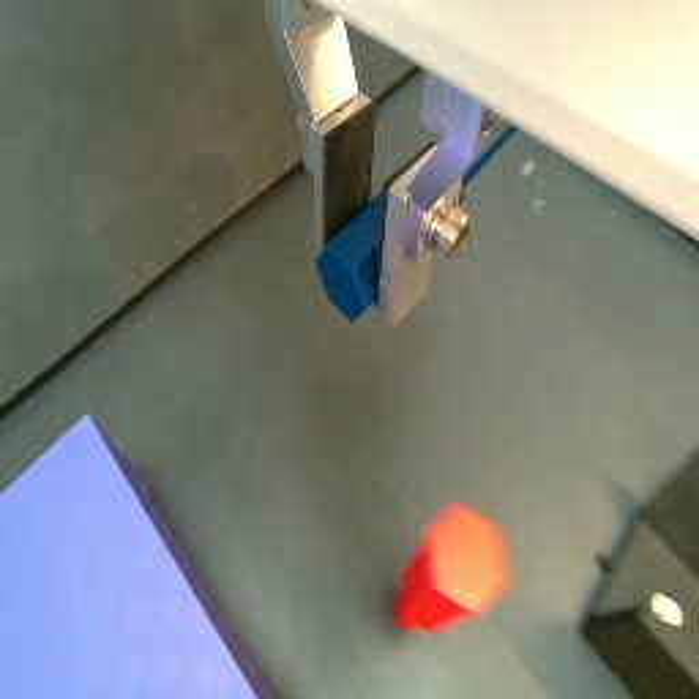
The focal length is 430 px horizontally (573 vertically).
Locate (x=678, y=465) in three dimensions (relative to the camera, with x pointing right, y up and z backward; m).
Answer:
(0.194, -0.049, -0.243)

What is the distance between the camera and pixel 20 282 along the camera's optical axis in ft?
0.755

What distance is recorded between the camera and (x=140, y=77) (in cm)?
25.1

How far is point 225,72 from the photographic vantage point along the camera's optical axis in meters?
0.277

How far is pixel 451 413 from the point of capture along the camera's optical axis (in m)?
0.250

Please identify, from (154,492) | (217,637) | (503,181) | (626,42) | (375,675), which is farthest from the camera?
(503,181)

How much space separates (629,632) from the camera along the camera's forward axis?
17.6cm

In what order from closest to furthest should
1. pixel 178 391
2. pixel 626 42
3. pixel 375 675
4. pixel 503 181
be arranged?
pixel 626 42, pixel 375 675, pixel 178 391, pixel 503 181

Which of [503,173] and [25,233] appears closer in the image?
[25,233]

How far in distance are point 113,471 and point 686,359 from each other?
33.1 centimetres

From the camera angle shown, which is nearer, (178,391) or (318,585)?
(318,585)

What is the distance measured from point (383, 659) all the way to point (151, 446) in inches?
5.80

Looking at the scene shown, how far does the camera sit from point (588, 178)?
331 millimetres

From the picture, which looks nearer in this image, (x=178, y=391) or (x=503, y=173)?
(x=178, y=391)

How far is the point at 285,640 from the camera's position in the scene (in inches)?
7.95

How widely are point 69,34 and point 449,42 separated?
247 millimetres

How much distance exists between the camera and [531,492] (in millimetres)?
234

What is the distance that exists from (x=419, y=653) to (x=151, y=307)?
0.706ft

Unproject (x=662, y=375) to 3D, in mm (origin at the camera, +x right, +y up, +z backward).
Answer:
(201, -11, -266)

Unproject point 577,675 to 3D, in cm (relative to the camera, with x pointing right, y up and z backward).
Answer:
(11.2, -11.5, -20.1)

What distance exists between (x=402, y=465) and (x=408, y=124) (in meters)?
0.216

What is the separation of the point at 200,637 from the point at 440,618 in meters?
0.086

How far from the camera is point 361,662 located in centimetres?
20.0
